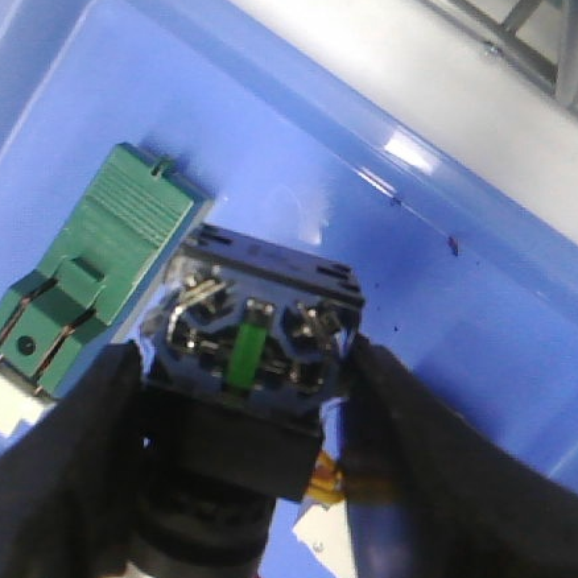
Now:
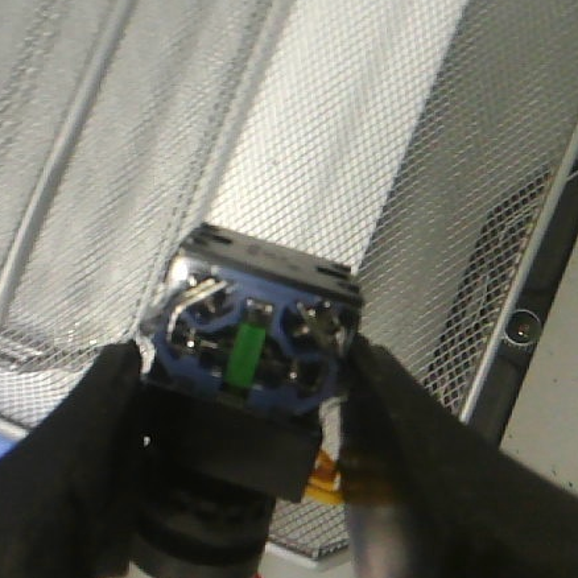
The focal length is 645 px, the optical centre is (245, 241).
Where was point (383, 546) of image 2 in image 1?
on the gripper
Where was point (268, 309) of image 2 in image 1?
moved
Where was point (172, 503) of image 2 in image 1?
moved
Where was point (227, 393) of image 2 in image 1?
moved
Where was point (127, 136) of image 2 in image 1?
out of view
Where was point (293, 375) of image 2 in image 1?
moved
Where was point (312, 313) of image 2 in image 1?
moved
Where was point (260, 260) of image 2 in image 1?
moved
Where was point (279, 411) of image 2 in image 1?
moved
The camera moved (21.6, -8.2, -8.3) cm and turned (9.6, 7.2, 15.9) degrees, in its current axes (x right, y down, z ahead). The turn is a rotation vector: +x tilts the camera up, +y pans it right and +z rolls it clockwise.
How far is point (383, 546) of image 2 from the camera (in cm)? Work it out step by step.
Same point in image 1: it moves with the camera, so can't triangulate
Depth by eye ~ 9.3 cm
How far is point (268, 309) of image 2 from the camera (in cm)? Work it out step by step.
Same point in image 1: it moved, so can't triangulate
Depth by eye ~ 11.4 cm
